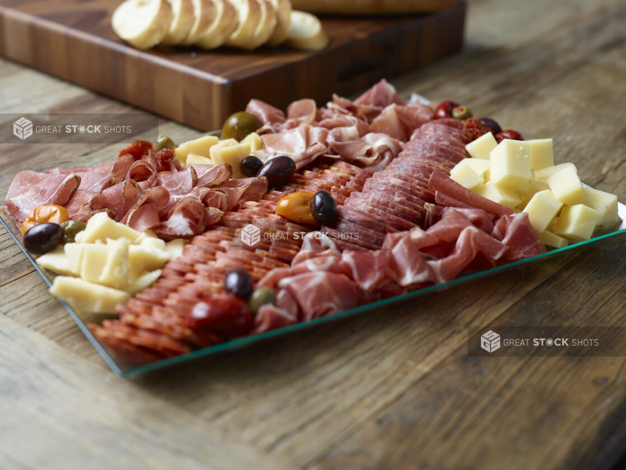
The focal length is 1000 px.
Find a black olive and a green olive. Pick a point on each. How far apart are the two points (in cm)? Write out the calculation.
Black olive: pixel (42, 237), depth ≈ 55.5 cm
Green olive: pixel (239, 125), depth ≈ 70.8 cm
Gap across the image ≈ 12.7 cm
Depth gap = 70.8 − 55.5 = 15.3 cm
Distance = √(gap across the image² + depth gap²) = √(12.7² + 15.3²) = 19.9 cm
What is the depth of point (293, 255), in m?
0.56
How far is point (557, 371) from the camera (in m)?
0.52
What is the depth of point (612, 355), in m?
0.53
